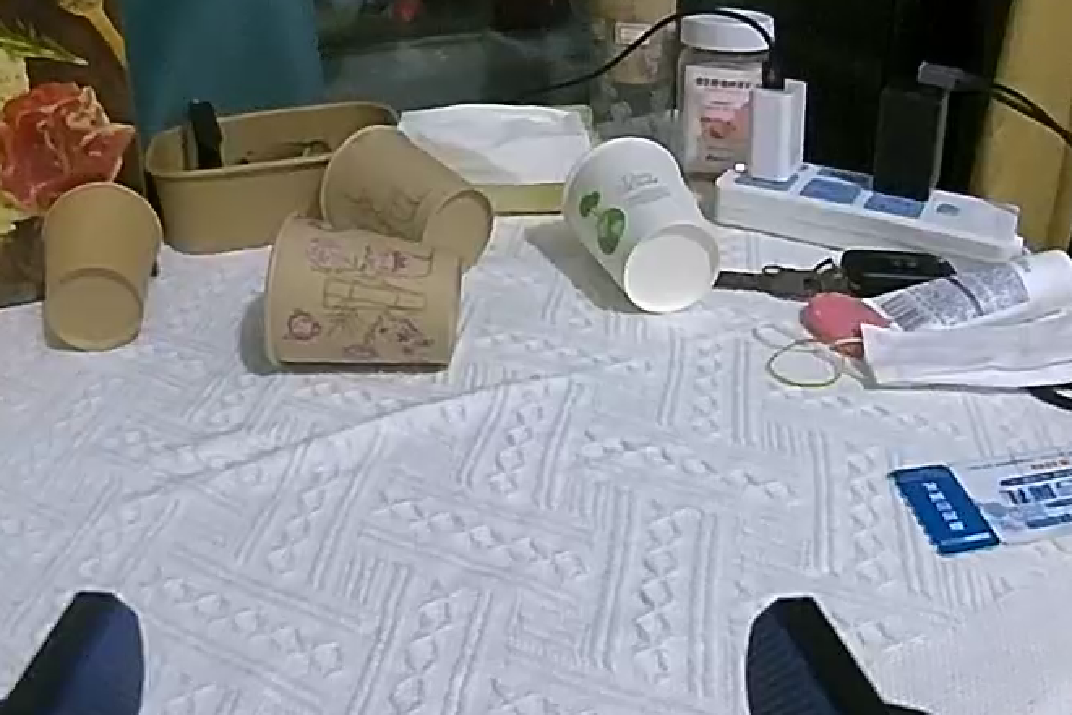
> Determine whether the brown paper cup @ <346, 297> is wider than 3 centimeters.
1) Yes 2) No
1)
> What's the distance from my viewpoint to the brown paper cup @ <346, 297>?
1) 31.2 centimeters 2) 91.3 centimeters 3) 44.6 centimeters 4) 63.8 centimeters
3)
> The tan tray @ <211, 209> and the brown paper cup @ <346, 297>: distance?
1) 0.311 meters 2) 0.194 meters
2)
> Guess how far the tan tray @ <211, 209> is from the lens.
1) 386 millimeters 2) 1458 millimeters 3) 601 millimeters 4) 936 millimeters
3)
